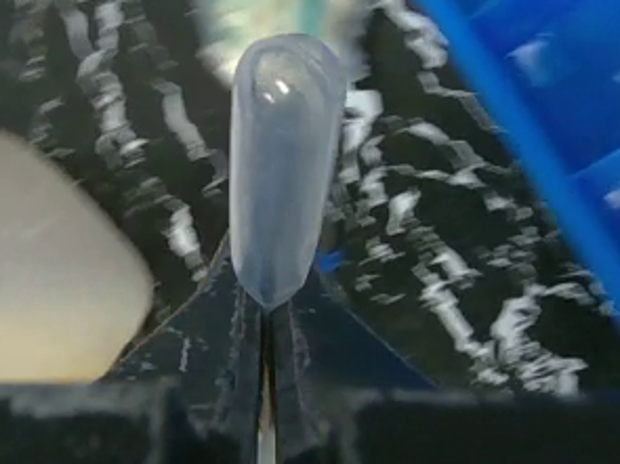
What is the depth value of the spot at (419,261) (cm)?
41.4 cm
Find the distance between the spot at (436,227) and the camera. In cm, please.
41.2 cm
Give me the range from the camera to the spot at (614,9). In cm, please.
37.6 cm
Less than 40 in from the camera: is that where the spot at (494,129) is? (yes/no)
yes
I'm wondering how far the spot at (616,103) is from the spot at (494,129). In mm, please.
57 mm
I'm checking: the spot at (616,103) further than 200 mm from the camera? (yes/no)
yes
